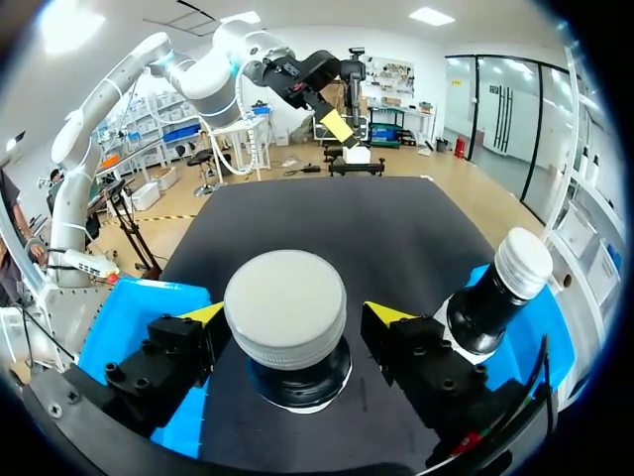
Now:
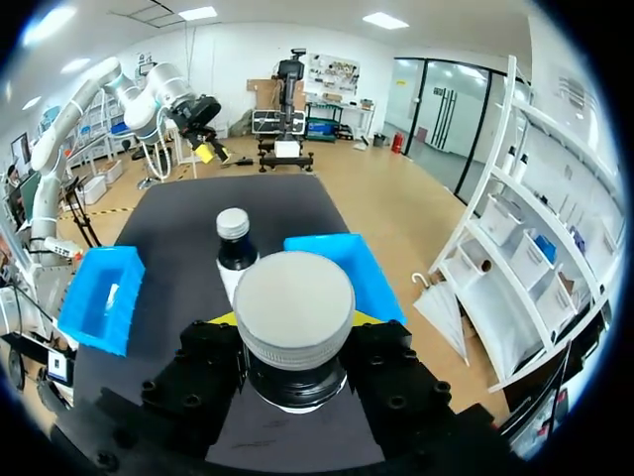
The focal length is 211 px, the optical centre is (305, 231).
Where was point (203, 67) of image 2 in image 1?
hidden
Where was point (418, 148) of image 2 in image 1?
[479, 152]
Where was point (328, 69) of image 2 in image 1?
[383, 72]
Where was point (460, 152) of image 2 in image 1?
[523, 155]
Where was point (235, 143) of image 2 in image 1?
[297, 150]
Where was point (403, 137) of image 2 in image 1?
[465, 141]
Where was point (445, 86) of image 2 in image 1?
[500, 84]
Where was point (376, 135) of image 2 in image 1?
[439, 140]
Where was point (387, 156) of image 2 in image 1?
[451, 161]
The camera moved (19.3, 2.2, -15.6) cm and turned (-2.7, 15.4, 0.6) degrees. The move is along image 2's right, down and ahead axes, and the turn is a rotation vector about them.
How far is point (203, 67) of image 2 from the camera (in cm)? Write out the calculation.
Match in image 1: hidden, so can't triangulate
Depth ≈ 271.9 cm
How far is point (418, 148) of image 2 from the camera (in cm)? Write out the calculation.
Match in image 1: (479, 152)
Lens distortion: too large to triangulate
Depth ≈ 353.2 cm
